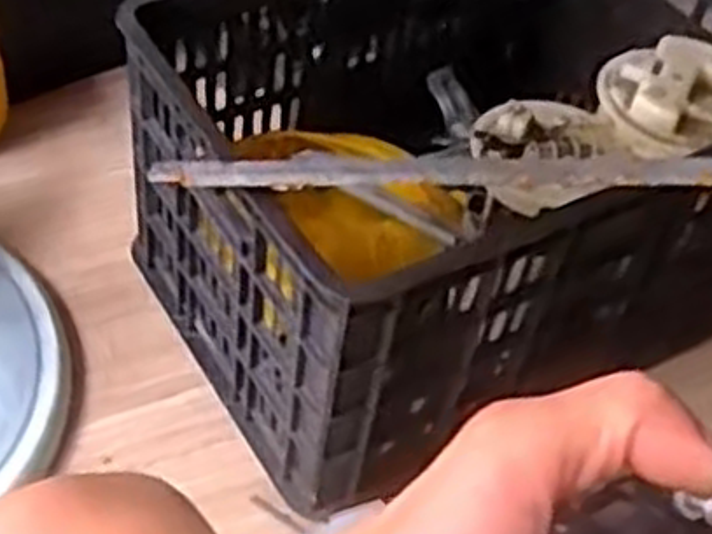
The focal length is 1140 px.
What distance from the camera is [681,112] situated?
87.3 cm

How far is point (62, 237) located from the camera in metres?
1.054

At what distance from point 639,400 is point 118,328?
2.511 ft

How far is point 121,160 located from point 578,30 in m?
0.490

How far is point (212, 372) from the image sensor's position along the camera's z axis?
0.957 metres

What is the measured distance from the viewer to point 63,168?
1.104 meters

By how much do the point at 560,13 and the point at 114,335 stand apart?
564mm

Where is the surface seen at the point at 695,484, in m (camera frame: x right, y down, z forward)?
(0.076, 0.049, 0.279)

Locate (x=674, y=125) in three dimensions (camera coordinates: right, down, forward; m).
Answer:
(0.231, -0.106, 0.872)

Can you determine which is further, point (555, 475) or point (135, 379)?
point (135, 379)

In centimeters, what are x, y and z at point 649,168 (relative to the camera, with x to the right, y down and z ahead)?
(17.7, -6.1, 72.3)

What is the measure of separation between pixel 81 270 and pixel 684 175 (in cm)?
54.8

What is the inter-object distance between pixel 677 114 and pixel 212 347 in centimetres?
40.6

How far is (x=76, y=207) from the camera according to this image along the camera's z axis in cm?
107.6

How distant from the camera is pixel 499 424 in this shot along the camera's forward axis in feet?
0.927

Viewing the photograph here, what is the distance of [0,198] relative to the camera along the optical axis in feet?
3.528

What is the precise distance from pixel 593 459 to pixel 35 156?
3.057 feet

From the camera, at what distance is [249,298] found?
838mm

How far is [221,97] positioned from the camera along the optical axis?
102.4cm
